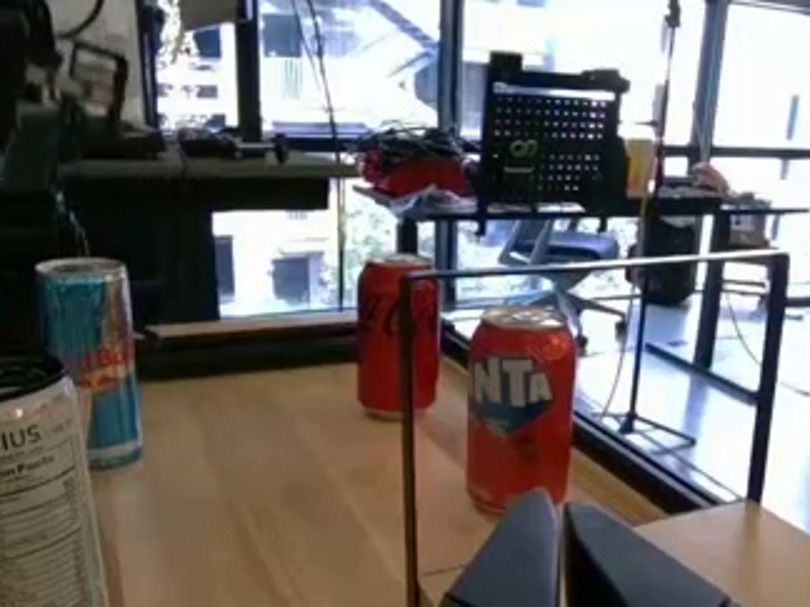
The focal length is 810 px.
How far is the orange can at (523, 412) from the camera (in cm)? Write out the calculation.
Actual span ≈ 6.2 cm
Endpoints: (469, 411), (572, 414)
Span in the image = sqrt((572 - 469)^2 + (414 - 411)^2) = 103 px
Distance = focal length * actual span / span in the image = 810 * 6.2 / 103 = 48.8 cm
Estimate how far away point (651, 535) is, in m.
0.404
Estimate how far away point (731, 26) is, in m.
4.428
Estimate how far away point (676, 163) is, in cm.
408.6
